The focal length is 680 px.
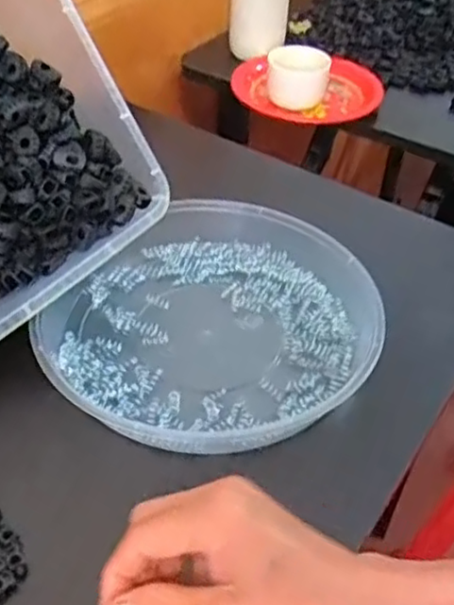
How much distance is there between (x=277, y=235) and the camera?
0.547 meters

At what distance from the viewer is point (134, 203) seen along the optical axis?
18.84 inches

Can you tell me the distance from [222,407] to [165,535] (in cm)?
14.9

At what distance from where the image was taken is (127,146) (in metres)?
0.490

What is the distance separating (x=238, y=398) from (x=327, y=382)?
6.1 centimetres

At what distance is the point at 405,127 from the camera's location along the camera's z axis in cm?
73.4

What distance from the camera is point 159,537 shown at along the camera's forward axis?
0.292 m

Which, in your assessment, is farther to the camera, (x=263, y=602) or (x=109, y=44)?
(x=109, y=44)

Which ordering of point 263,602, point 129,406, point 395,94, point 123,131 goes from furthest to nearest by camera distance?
point 395,94 → point 123,131 → point 129,406 → point 263,602

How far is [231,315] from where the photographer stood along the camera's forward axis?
506 millimetres

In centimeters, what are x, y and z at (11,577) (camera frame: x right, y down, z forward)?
(-11.1, 14.2, 34.5)

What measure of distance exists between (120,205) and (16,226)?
74mm

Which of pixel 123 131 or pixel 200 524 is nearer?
pixel 200 524

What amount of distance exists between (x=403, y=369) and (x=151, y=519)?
0.309m

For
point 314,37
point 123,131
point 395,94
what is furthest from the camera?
point 314,37

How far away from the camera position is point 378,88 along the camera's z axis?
779 mm

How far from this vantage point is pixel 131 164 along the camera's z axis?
49.5cm

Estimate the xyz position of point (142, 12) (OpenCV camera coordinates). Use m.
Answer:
(-0.105, -0.360, 0.852)

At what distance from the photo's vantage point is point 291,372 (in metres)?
0.463

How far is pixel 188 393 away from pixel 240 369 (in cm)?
4.3

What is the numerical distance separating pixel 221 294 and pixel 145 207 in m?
0.088

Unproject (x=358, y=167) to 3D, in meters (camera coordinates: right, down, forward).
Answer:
(0.186, -0.191, 0.967)
